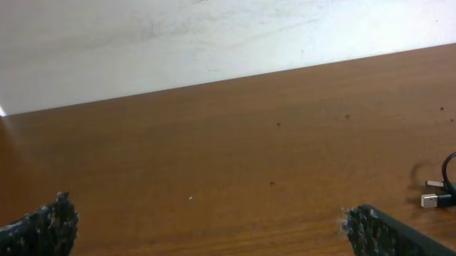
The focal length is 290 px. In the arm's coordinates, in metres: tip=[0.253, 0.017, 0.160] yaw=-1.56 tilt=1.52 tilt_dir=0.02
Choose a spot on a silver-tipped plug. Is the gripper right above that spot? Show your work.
Silver-tipped plug: at (435, 199)
Where the gripper would land: below the image
Gap right in the image ≈ 0.179 m
Gap up in the image ≈ 0.136 m
Image right, in the arm's axes = (cos(yaw), sin(yaw)) = (cos(-1.56), sin(-1.56)) = (0.011, -1.000)
Image up, in the arm's axes = (-sin(yaw), cos(yaw)) = (1.000, 0.011)
Move = gap right × image right + gap up × image up = 0.179 × (0.011, -1.000) + 0.136 × (1.000, 0.011) = (0.138, -0.178) m
Target = tip + move = (0.253, 0.017) + (0.138, -0.178) = (0.391, -0.161) m
Distance to move = √(0.138² + (-0.178)²) = 0.225 m
Lined up (within 0.02 m)? 0.225 ≥ 0.02, so no
